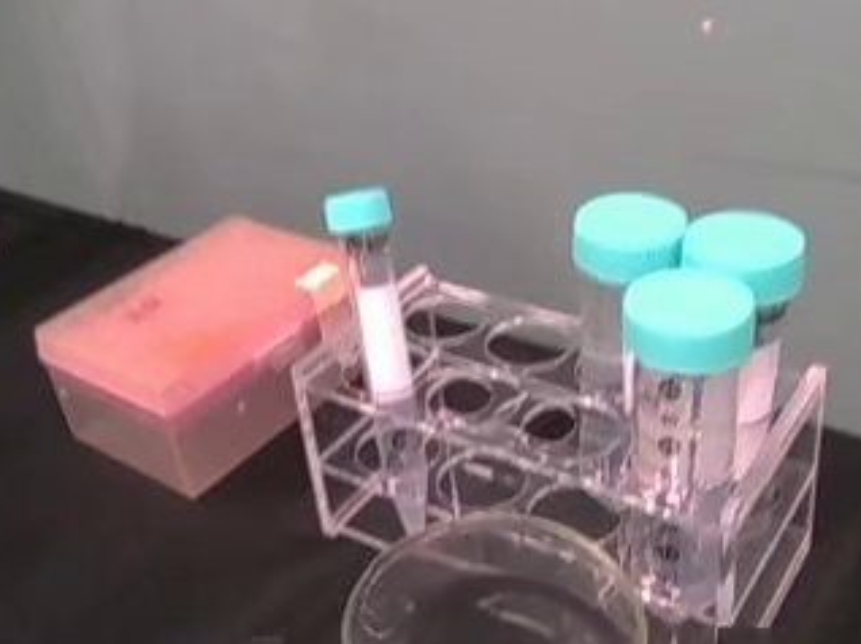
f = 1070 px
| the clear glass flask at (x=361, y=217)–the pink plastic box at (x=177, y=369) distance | 104 millimetres |
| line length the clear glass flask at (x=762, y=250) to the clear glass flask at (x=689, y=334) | 44 millimetres |
